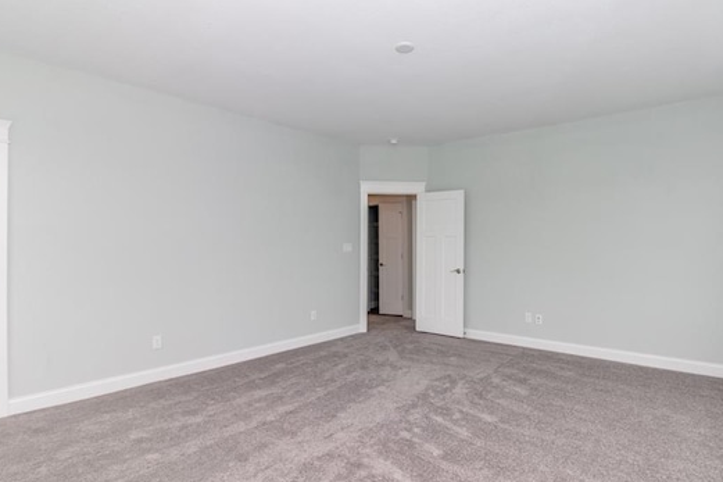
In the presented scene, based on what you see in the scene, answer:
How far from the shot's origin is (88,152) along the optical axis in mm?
3661

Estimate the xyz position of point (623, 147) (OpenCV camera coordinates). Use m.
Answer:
(2.80, -0.99, 4.50)

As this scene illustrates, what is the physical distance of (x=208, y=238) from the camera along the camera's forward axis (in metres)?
4.41

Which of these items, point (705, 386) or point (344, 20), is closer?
point (344, 20)

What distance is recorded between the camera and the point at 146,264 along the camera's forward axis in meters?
3.98

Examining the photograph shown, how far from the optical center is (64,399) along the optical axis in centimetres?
348

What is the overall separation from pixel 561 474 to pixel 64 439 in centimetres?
308

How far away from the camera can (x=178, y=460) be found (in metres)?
2.54

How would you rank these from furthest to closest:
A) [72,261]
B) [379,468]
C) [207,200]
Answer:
1. [207,200]
2. [72,261]
3. [379,468]

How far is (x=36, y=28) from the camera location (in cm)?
291

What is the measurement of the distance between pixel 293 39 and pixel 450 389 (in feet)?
9.87

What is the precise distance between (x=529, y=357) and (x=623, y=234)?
65.9 inches

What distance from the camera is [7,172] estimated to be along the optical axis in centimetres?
327

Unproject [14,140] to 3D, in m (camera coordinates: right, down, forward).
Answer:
(-2.57, -0.74, 3.32)

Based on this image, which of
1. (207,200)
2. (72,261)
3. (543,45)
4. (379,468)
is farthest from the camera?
(207,200)

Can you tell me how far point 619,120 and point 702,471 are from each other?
3499 mm

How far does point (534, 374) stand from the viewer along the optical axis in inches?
161

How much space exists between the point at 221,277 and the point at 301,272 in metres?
1.08

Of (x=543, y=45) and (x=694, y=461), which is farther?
(x=543, y=45)

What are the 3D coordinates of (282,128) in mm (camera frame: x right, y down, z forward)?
(-920, -1314, 5112)

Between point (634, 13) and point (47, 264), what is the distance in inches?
175

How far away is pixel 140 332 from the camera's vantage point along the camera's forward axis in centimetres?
393

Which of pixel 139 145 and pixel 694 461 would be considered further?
pixel 139 145
